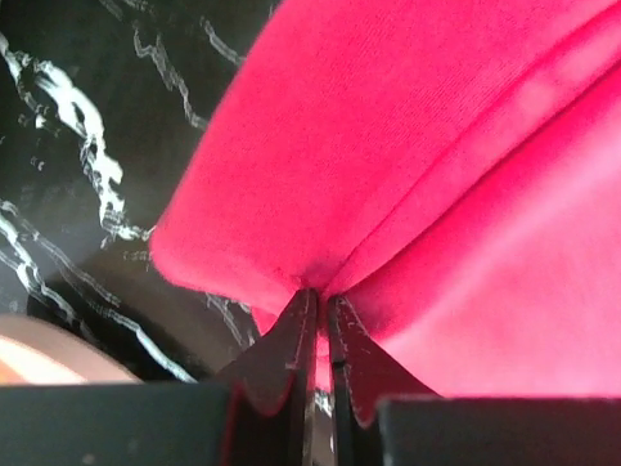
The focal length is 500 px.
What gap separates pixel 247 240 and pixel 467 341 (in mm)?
71

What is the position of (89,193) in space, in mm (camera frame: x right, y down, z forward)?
(-83, -15, 192)

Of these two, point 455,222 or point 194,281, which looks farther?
point 194,281

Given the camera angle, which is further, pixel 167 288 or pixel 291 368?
pixel 167 288

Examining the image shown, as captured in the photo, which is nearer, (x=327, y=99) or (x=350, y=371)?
(x=350, y=371)

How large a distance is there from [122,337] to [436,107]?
202mm

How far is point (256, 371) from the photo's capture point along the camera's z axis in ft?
0.28

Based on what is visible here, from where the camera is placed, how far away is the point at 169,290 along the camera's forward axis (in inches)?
8.08

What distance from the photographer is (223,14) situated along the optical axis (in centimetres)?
12.2

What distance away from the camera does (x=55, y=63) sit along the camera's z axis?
16.0 cm

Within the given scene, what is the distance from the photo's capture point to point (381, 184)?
0.413 ft

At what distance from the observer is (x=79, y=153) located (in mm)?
181

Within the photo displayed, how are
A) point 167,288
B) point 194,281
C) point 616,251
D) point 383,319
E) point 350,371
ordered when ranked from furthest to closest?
1. point 167,288
2. point 194,281
3. point 383,319
4. point 616,251
5. point 350,371

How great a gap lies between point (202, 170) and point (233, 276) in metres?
0.04

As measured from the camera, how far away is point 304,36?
4.52 inches

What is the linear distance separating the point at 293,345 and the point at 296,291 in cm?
4.4

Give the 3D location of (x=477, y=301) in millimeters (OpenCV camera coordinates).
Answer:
(45, 18, 132)

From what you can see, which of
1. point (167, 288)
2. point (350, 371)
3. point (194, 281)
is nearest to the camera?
point (350, 371)

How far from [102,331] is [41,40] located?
0.494 ft

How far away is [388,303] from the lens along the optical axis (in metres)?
0.14

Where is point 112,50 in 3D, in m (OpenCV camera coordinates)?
(-0.057, -0.052, 0.146)

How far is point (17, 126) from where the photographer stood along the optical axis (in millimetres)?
189
